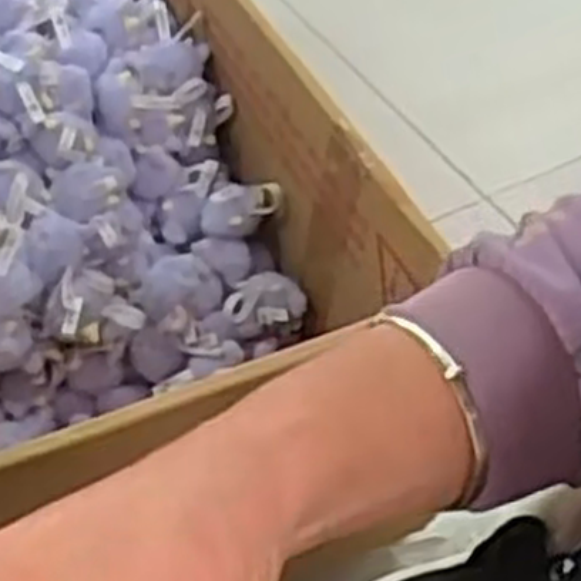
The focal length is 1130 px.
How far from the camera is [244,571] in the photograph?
298 mm

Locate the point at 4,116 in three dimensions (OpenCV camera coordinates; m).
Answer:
(-0.240, -0.147, 0.935)

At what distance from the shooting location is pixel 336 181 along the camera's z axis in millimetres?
881

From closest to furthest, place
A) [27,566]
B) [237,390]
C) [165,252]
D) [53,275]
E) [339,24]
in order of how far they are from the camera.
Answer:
[27,566] < [237,390] < [53,275] < [165,252] < [339,24]

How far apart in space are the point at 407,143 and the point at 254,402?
86.8 centimetres

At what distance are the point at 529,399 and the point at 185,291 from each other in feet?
1.92

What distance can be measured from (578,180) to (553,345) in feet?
3.01

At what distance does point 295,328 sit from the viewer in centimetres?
95.0

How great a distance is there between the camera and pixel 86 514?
302mm

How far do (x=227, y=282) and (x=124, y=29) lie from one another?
25.3cm

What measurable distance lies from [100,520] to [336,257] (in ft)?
2.05

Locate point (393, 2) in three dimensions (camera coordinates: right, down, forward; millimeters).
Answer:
(148, -416, 1640)

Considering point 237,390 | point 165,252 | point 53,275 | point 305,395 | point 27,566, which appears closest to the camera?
point 27,566

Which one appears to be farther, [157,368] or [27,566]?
[157,368]

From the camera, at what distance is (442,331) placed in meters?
0.37

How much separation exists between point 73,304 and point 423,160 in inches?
17.27

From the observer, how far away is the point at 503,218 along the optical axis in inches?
46.03

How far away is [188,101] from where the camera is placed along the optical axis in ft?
3.31

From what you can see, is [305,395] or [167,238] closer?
[305,395]

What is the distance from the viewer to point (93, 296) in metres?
0.92

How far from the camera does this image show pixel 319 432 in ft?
1.09

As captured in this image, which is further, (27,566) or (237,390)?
(237,390)

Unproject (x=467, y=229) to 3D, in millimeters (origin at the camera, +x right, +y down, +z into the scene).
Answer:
(176, -61, 1151)
